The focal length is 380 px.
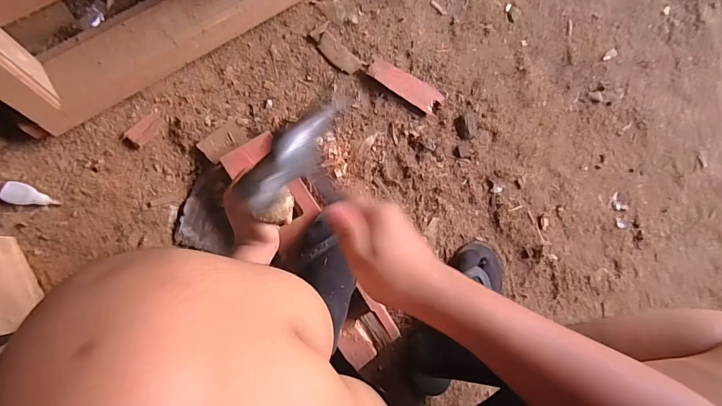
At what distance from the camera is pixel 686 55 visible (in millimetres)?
860

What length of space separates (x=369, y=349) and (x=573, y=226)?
0.474 metres

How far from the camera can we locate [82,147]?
0.623m

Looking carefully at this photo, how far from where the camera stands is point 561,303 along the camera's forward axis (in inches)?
29.39

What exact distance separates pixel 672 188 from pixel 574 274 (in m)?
0.295

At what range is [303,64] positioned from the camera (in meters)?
0.710

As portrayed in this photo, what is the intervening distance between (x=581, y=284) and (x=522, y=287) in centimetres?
12.1

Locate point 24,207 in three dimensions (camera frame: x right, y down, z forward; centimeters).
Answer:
(-54.7, 0.8, 60.1)

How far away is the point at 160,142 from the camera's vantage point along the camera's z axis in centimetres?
65.1

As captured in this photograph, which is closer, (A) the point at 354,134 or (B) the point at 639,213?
(A) the point at 354,134

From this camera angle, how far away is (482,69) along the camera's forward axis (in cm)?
78.7

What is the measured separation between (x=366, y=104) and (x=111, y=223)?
490 millimetres

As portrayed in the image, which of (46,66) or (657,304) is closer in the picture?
(46,66)

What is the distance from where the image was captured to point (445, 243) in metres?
0.724

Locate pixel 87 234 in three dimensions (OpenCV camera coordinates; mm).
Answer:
(-451, 52, 613)

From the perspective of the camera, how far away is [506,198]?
2.483ft

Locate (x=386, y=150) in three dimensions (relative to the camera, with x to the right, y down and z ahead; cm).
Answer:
(4.9, -10.1, 73.0)

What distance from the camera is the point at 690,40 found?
2.844 ft

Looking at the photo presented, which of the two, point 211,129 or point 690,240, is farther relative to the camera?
point 690,240

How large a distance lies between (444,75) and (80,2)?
0.661 meters

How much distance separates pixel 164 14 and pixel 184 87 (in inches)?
4.63
